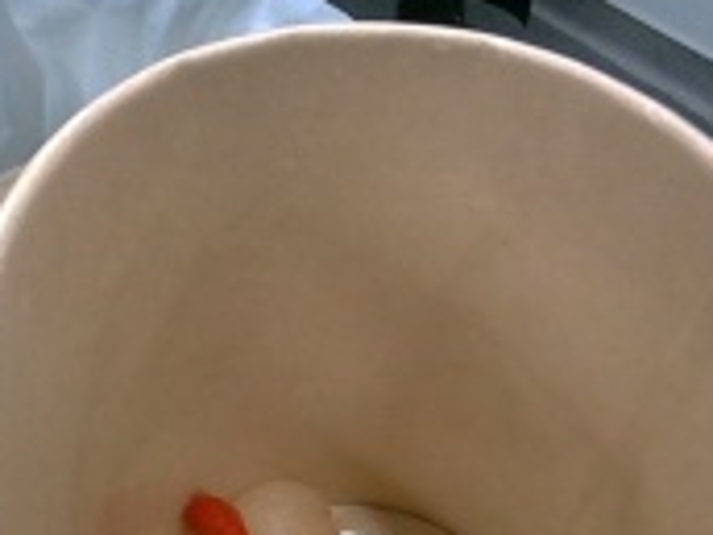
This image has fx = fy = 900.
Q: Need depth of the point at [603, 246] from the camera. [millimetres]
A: It's 101 millimetres away.
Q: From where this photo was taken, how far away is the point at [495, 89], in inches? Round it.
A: I'd say 4 inches.
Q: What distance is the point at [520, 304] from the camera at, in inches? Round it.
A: It's about 5 inches away.
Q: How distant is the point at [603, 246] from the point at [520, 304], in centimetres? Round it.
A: My estimate is 2 centimetres.
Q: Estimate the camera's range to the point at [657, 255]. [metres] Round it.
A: Its depth is about 0.10 metres.
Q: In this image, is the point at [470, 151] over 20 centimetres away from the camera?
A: No.
